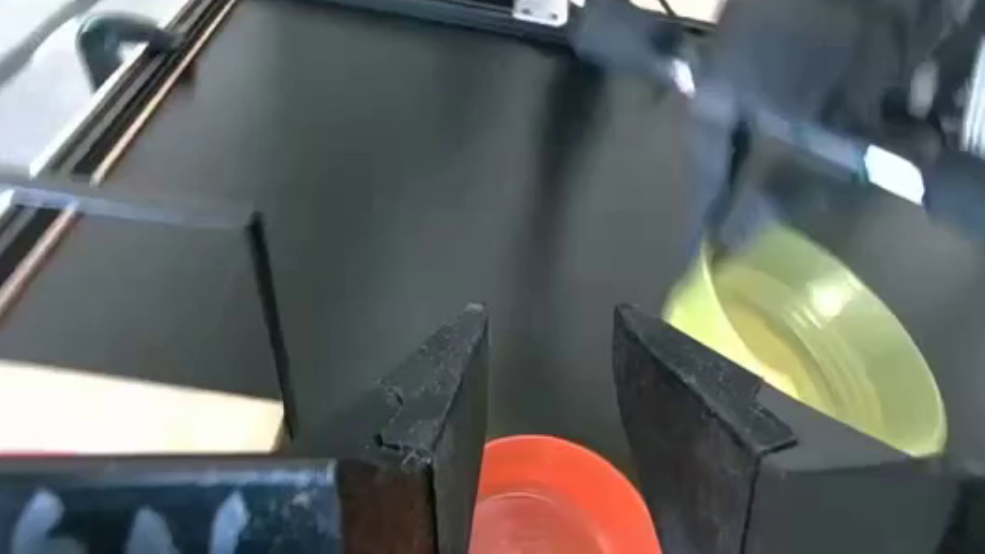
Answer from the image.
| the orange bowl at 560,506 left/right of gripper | right |
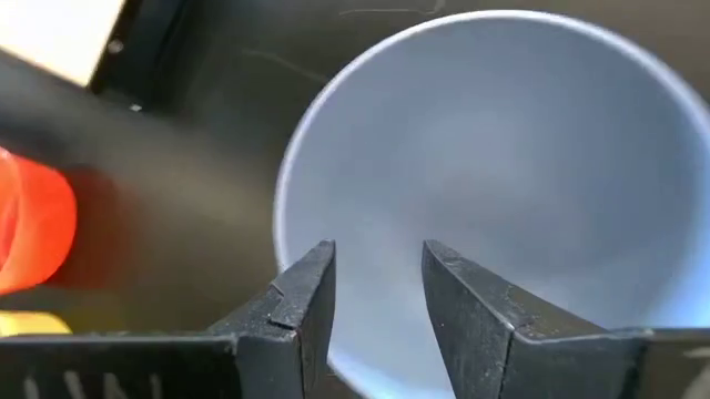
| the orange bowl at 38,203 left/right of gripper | left |
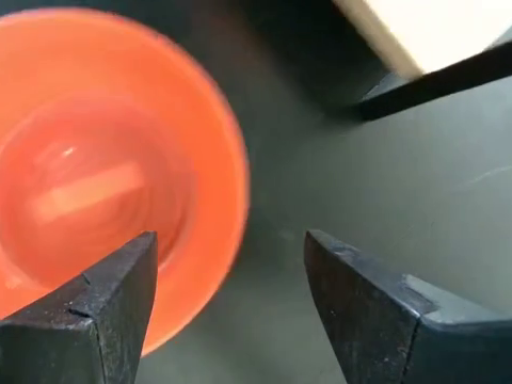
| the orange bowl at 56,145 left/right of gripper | left |
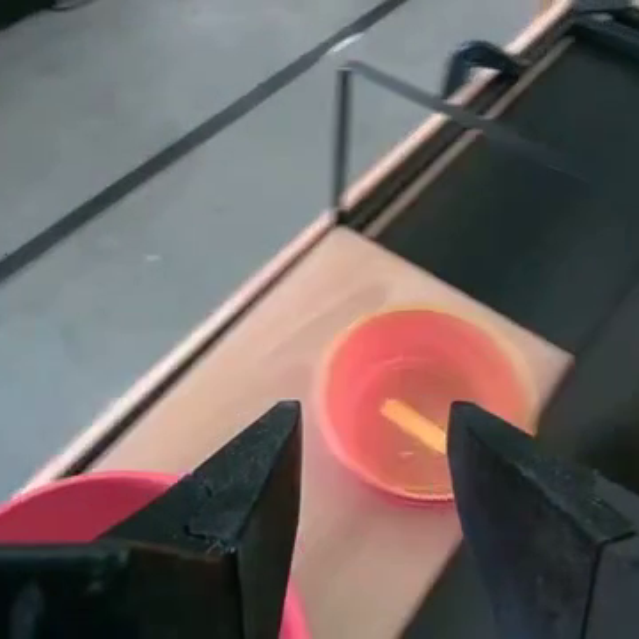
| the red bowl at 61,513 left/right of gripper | left |
